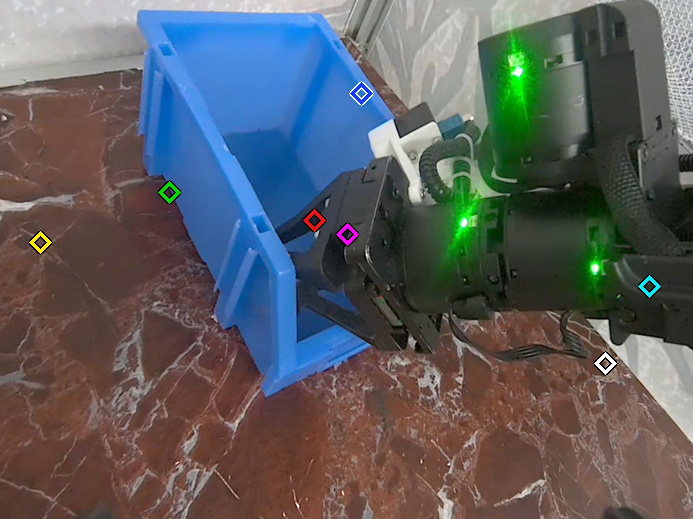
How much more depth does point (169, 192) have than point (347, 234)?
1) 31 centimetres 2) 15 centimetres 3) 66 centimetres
2) 15 centimetres
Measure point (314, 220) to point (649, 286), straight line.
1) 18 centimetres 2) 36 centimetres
1) 18 centimetres
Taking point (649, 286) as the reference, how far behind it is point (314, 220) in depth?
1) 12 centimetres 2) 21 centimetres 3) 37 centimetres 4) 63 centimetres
1) 12 centimetres
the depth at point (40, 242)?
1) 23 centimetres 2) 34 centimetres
2) 34 centimetres
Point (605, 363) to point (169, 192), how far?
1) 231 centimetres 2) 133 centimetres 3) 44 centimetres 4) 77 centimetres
3) 44 centimetres
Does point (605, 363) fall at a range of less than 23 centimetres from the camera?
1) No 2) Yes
1) No
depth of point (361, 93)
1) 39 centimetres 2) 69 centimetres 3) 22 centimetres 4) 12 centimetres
1) 39 centimetres
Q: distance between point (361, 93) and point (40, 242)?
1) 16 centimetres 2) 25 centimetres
2) 25 centimetres
